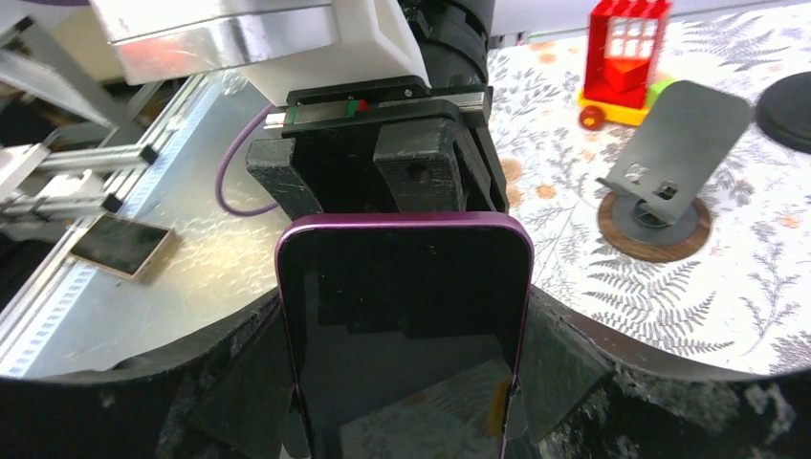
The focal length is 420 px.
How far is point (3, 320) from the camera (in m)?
0.55
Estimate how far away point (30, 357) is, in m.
0.49
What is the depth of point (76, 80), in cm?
185.7
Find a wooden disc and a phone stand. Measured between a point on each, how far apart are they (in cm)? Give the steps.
Wooden disc: at (657, 253), depth: about 36.0 cm
Phone stand: at (648, 185), depth: about 33.5 cm
Difference across the image: about 6.1 cm
Depth difference = 36.0 - 33.5 = 2.5 cm
Straight-line distance = sqrt(difference across the image^2 + depth difference^2) = sqrt(6.1^2 + 2.5^2) = 6.6 cm
